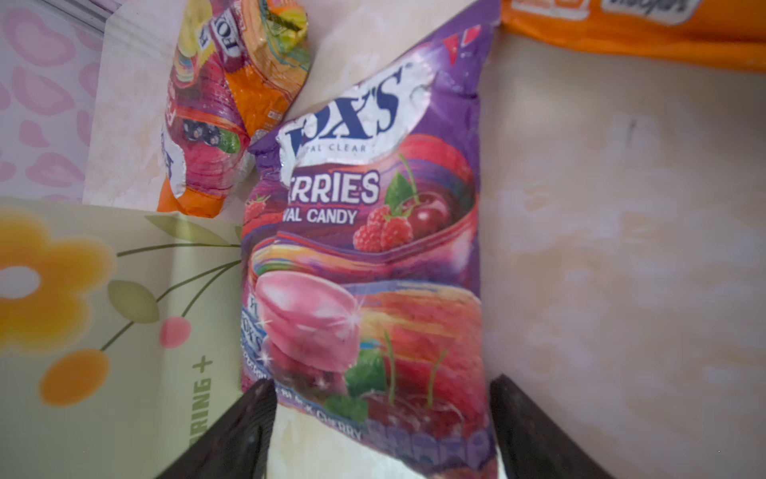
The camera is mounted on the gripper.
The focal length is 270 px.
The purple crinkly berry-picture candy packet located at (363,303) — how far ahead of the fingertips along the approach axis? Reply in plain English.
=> The fingertips would draw even with the purple crinkly berry-picture candy packet located at (363,303) after a forward move of 0.7 centimeters.
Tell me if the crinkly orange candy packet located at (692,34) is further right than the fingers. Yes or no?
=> yes
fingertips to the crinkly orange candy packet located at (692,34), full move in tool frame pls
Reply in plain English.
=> The hand-frame displacement from the fingertips to the crinkly orange candy packet located at (692,34) is 7.8 centimeters right, 10.1 centimeters up and 2.0 centimeters forward.
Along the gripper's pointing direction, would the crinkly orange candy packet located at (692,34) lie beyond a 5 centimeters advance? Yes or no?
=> no
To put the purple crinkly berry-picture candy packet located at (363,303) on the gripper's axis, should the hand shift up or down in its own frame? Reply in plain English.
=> To aim directly at the purple crinkly berry-picture candy packet located at (363,303), the end effector must shift, in its own frame, up.
